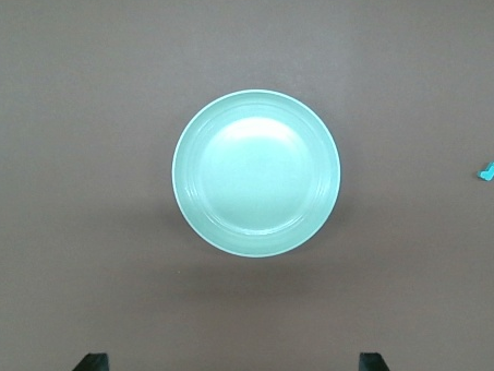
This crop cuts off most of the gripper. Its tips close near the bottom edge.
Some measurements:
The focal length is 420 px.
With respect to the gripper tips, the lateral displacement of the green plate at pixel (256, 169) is 0.4 centimeters right.
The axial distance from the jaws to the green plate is 35.8 centimeters.
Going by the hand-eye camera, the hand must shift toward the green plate up.
